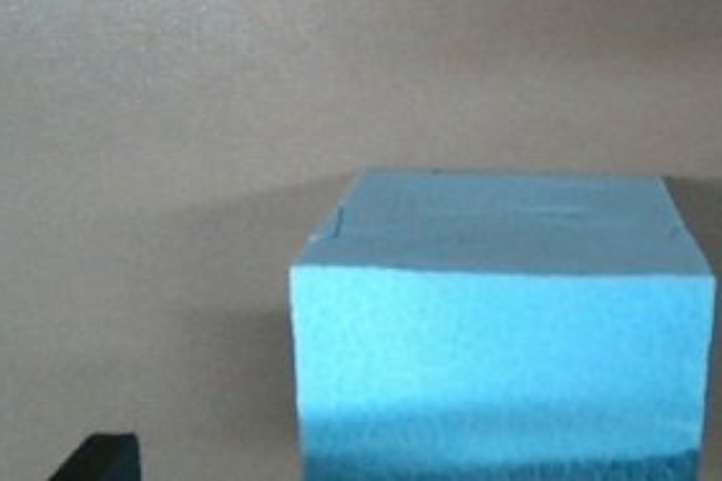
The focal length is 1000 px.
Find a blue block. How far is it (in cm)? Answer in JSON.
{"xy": [503, 331], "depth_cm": 13.3}
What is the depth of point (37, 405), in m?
0.196
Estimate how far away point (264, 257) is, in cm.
19.0
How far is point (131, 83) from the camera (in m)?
0.185
